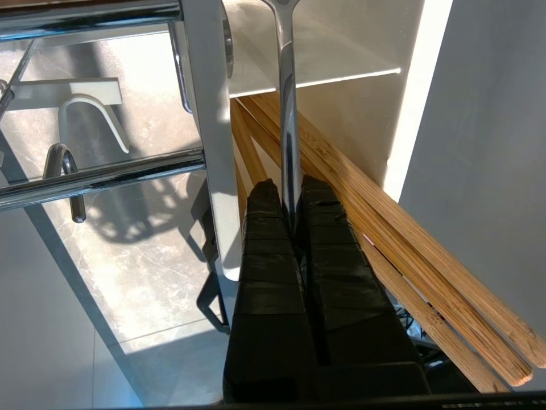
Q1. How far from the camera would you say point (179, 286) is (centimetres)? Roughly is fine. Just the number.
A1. 100

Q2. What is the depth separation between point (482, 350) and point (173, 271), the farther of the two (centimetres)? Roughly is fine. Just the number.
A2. 83

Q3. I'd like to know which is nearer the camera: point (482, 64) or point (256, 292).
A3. point (256, 292)

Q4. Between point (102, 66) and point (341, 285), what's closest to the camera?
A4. point (341, 285)

